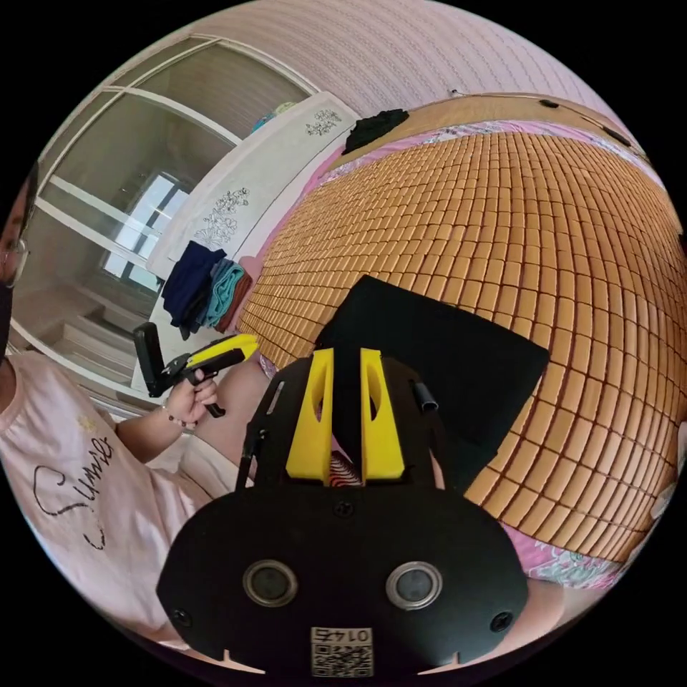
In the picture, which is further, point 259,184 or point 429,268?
point 259,184

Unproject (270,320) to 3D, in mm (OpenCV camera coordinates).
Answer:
(-243, -100, 632)

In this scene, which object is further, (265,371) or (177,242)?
(177,242)

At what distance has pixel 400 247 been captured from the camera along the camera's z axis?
37.9 centimetres

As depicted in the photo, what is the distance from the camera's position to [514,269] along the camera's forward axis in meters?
0.213

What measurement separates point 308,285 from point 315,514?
0.571 metres

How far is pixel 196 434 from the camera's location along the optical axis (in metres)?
0.391

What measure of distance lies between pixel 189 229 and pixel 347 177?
0.972 meters

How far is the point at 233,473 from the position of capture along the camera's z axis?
0.366 metres

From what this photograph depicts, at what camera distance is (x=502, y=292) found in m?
0.221

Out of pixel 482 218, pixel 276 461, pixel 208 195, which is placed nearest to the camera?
pixel 276 461

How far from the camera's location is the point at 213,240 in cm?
98.4

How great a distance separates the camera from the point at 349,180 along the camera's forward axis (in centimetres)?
73.0

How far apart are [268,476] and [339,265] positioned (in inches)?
19.97

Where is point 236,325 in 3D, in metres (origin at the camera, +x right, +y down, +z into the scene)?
(-0.505, -0.119, 0.863)

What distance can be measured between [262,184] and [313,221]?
2.345 feet

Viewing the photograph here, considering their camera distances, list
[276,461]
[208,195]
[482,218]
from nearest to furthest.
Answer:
[276,461] → [482,218] → [208,195]

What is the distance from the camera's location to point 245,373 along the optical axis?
578 mm

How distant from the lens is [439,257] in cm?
31.0

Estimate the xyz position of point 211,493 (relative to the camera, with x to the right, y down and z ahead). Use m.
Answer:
(-0.277, 0.295, 0.305)

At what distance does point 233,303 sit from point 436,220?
819 mm

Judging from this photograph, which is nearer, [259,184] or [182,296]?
[182,296]

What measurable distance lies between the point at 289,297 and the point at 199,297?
1.424 ft
